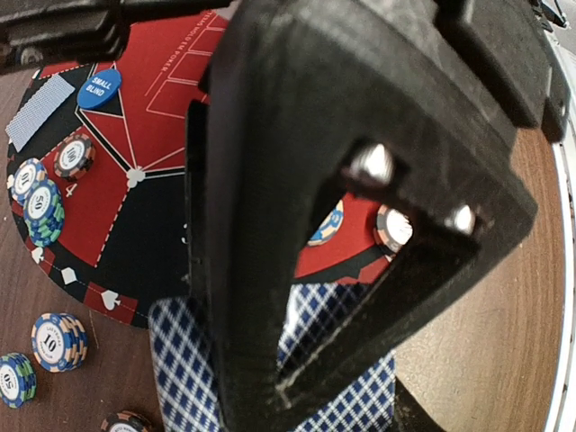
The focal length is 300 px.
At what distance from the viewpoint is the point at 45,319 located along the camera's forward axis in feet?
0.490

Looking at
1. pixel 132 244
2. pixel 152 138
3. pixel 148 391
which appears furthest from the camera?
pixel 152 138

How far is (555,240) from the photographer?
19.0 cm

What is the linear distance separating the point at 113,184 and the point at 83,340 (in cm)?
11.3

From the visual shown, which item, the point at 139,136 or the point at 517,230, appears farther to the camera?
the point at 139,136

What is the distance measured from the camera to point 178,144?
8.04 inches

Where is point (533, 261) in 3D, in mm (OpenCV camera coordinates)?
(184, 28, 185)

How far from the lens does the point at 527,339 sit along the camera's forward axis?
0.167 meters

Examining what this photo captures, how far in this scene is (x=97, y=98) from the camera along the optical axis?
216 millimetres

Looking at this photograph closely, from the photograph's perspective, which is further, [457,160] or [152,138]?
[152,138]

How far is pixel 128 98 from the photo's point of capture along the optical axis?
219 millimetres

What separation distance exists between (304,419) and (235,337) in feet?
0.109

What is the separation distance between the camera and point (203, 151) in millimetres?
89

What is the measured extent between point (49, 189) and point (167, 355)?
21.6 cm

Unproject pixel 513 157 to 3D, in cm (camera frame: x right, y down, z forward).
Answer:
(18.8, -5.8, 21.2)

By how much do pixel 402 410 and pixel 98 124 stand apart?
0.913ft

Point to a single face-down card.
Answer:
(36, 112)

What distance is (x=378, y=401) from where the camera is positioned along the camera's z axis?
0.063 meters
